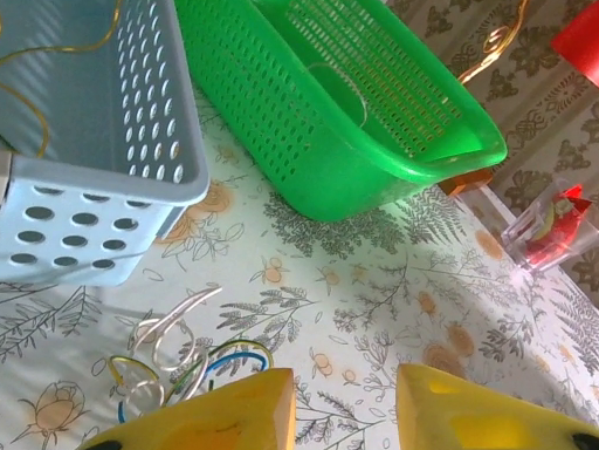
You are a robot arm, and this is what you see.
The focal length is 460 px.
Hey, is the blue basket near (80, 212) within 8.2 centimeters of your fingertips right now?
no
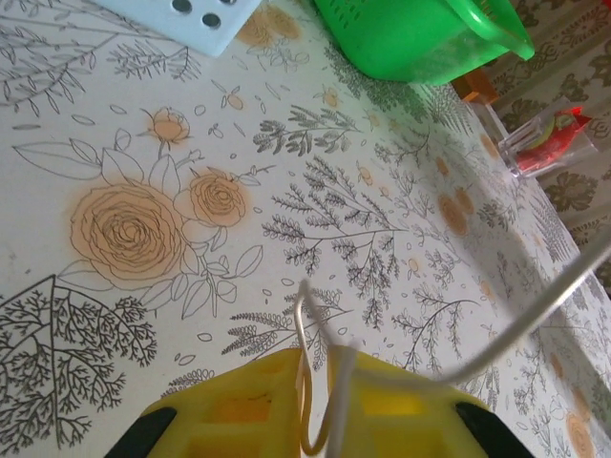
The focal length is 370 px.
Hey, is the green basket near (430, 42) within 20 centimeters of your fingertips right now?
no
